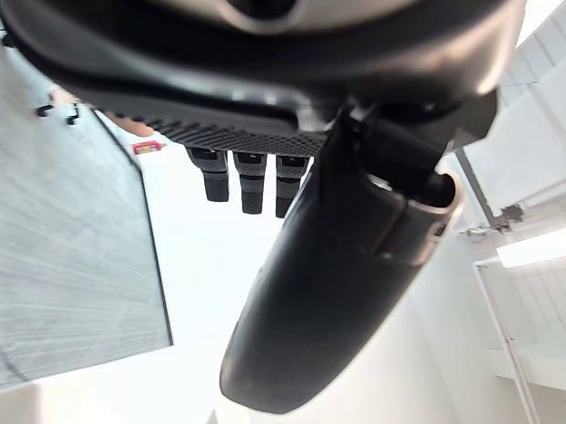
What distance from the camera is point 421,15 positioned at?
40 millimetres

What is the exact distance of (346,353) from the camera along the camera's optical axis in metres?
0.074

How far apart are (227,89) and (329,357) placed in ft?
0.233

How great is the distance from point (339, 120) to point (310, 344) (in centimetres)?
5.8

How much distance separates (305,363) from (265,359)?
0.040 feet

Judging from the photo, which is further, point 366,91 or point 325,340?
point 325,340

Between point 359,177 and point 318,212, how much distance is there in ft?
0.039

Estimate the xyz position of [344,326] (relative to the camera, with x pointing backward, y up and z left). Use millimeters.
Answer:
(-69, -30, -16)

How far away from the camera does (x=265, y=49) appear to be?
0.047m

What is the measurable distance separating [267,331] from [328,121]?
0.188ft

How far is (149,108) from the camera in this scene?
0.212 feet

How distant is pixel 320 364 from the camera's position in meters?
0.076

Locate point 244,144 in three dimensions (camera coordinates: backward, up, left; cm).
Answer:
(-8.4, 2.0, 1.1)

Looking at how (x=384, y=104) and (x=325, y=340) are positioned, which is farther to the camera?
(x=325, y=340)

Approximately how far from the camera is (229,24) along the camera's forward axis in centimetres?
4.6

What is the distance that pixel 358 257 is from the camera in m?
0.061

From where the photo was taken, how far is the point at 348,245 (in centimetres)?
6.0

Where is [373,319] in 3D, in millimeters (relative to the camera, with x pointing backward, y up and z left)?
(-68, -28, -23)

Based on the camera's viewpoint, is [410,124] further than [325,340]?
No

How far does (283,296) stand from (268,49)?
0.177ft

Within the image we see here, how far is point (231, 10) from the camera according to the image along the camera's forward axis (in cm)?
4.7
